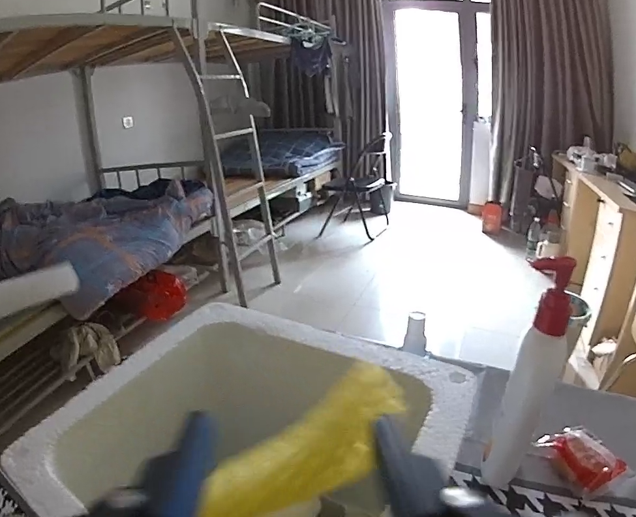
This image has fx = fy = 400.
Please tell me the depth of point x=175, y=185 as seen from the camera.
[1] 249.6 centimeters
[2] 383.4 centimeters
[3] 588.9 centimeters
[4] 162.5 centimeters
4
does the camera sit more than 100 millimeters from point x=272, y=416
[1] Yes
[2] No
1
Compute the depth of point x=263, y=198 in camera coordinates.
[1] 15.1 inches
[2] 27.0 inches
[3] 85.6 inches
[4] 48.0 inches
3
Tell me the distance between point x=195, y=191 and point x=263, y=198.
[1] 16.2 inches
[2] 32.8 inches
1
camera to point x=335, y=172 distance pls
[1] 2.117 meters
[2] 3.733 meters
2
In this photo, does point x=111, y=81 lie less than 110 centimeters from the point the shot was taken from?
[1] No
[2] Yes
1
